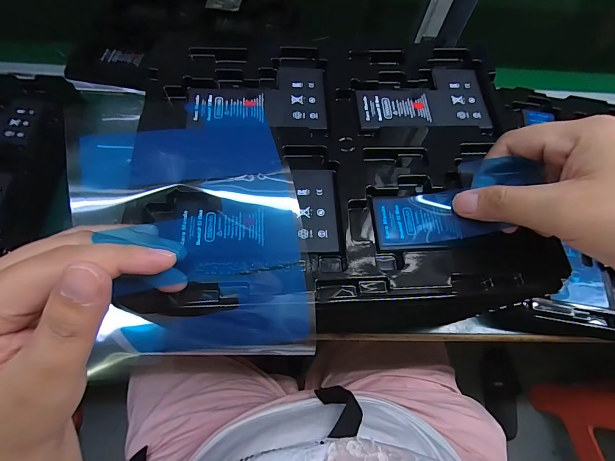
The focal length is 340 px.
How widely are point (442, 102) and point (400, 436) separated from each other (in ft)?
1.03

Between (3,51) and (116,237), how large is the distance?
1.630 ft

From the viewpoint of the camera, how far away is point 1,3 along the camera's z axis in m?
0.50

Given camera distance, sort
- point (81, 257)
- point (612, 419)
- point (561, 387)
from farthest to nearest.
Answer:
point (561, 387)
point (612, 419)
point (81, 257)

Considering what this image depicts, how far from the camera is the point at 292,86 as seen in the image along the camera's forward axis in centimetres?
26.2

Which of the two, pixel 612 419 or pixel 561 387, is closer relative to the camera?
pixel 612 419

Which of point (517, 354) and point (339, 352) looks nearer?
point (339, 352)

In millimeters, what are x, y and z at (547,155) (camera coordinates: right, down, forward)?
(127, -40, 177)

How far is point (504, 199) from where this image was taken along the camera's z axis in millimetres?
183

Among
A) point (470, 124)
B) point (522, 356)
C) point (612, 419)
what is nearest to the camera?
point (470, 124)

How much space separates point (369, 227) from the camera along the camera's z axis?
0.22 m

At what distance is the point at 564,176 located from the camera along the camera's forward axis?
17.1 centimetres

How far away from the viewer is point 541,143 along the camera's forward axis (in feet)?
0.58

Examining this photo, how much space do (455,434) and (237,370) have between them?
31.0 centimetres

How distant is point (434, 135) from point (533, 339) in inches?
9.58

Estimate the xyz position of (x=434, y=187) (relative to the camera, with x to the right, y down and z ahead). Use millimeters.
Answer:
(87, -29, 231)

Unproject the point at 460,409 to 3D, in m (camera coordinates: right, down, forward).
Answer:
(0.196, 0.230, 0.431)

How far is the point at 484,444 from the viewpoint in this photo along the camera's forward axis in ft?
1.34

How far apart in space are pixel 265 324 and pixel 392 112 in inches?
8.29

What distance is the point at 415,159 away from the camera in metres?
0.24

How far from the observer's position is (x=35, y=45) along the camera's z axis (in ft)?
1.60

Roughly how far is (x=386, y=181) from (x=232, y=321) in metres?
0.17

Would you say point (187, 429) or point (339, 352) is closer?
point (187, 429)
